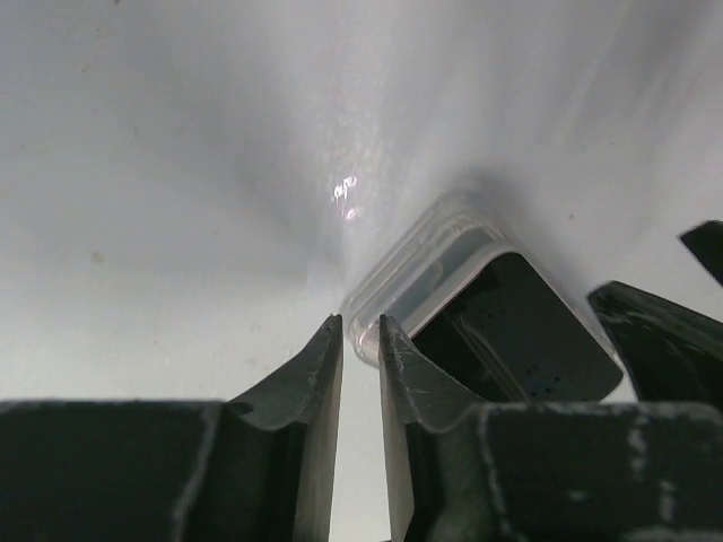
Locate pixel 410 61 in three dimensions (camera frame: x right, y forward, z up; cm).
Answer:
(1.5, 12.7, 5.9)

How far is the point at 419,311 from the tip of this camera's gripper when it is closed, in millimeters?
27

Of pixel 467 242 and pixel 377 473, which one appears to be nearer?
pixel 467 242

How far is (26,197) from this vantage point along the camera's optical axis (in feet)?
0.38

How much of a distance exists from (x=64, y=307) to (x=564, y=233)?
0.604ft

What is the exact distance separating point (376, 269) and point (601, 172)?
0.321 feet

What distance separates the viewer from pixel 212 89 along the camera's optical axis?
115 mm

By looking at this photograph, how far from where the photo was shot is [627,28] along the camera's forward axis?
0.471ft

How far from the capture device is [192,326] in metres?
0.15

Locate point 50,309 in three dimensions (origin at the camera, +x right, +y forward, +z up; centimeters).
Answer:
(-9.4, 13.2, -1.4)

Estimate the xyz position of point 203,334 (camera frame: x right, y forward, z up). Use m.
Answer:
(-0.054, 0.153, -0.024)

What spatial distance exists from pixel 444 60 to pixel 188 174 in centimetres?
8.2

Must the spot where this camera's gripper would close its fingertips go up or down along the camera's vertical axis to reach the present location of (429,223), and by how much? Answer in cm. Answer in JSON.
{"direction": "up", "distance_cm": 3.3}

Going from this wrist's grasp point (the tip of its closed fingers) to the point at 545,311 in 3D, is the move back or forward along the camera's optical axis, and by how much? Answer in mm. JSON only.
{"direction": "forward", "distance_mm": 30}

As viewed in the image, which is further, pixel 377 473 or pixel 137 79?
pixel 377 473

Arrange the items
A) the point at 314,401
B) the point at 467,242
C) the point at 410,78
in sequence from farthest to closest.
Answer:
1. the point at 467,242
2. the point at 410,78
3. the point at 314,401

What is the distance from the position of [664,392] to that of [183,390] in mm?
162

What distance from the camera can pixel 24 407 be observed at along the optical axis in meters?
0.03

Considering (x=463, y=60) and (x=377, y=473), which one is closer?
(x=463, y=60)

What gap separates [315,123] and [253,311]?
0.222ft

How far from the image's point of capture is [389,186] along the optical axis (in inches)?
5.74

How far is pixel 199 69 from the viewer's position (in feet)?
0.37

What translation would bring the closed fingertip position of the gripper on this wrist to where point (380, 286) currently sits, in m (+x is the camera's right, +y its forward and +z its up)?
(0.009, 0.016, 0.010)

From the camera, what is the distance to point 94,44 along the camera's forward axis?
0.338ft

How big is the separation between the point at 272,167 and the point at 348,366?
90 mm

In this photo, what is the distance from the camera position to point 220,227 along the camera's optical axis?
135mm

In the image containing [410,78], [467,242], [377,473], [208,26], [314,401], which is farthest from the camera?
[377,473]
